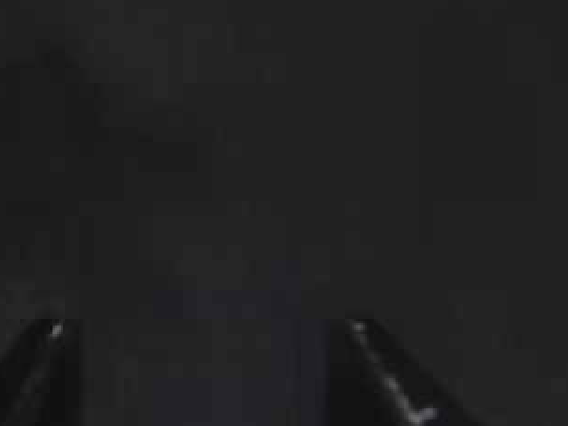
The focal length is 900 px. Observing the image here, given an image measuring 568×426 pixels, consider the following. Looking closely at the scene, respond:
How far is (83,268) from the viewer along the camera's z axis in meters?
0.223

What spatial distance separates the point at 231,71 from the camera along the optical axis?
0.227 metres

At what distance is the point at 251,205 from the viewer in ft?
0.752

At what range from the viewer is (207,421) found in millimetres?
230

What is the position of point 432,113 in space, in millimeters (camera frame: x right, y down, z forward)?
(38, -26, 236)

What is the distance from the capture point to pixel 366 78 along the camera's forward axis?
23.3 cm

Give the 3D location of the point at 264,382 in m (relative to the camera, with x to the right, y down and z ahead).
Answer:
(-0.005, 0.042, 0.232)

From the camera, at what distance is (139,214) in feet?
0.737

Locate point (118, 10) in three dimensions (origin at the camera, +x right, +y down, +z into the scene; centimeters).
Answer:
(-4.1, -5.1, 22.2)

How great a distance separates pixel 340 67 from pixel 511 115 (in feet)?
0.150

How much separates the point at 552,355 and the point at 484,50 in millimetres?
79

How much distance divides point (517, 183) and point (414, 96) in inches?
1.35

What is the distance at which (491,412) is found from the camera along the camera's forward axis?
241 mm

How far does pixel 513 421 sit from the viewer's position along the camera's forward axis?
24.2cm

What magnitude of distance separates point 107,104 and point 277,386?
0.082 metres

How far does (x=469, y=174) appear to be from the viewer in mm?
238

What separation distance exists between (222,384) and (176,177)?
5.3 centimetres
